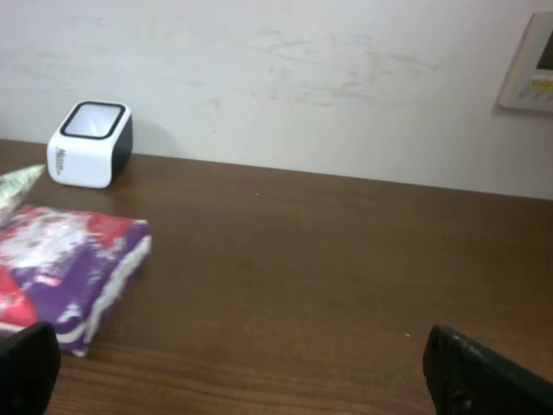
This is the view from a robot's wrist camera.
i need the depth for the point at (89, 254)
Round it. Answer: Relative to the camera, the point at (89, 254) sits at a depth of 0.28 m.
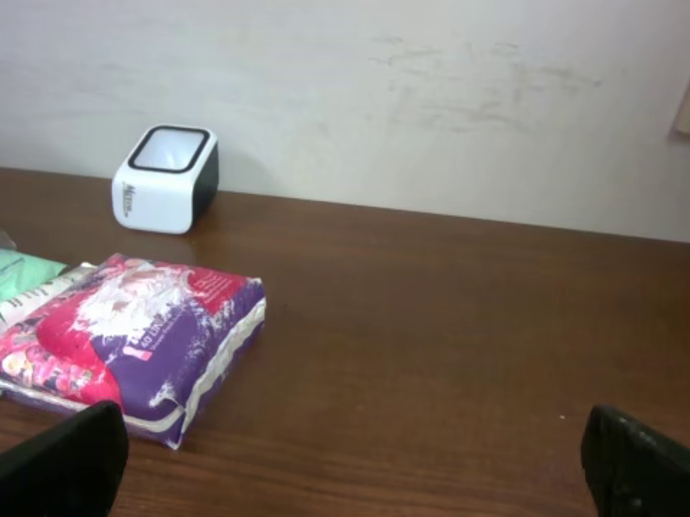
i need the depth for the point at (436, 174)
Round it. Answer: Relative to the camera, the point at (436, 174) sits at a depth of 0.60 m.
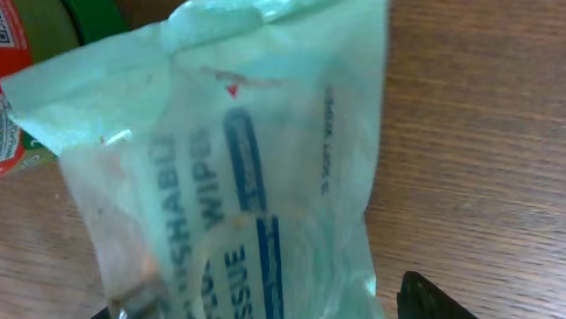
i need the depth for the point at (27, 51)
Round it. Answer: Relative to the camera, the point at (27, 51) sits at a depth of 0.09 m.
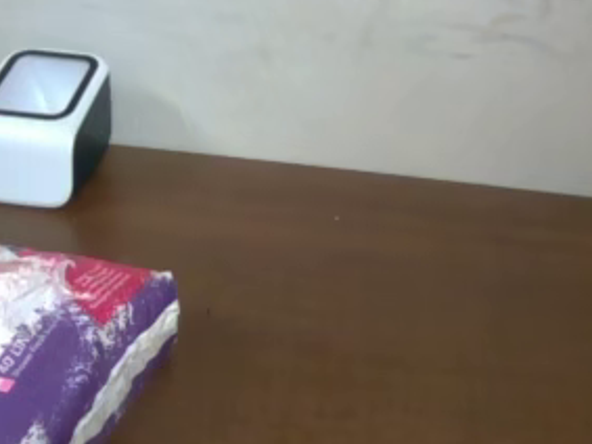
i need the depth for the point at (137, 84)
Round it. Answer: Relative to the camera, the point at (137, 84) sits at a depth of 0.62 m.
